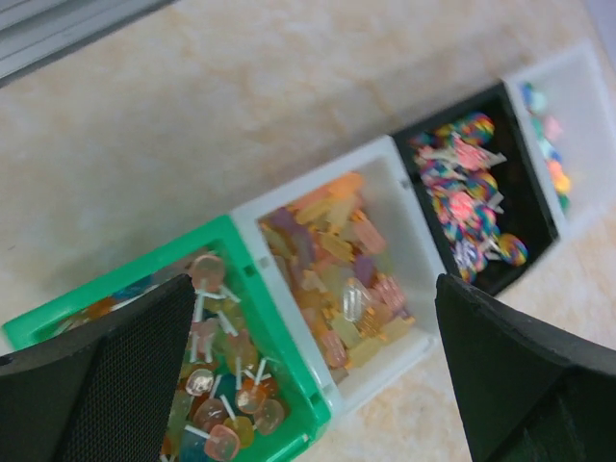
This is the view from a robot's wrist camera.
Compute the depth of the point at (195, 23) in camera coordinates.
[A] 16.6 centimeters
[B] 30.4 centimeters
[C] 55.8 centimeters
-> B
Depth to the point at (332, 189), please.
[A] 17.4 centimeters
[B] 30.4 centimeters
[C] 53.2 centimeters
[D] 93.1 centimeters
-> B
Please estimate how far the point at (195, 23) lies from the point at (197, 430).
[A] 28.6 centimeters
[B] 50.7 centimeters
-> A
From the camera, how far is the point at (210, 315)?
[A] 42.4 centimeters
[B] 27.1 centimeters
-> B
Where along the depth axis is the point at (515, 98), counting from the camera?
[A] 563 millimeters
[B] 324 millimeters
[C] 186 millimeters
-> B
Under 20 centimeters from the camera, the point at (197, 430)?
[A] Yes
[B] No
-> B
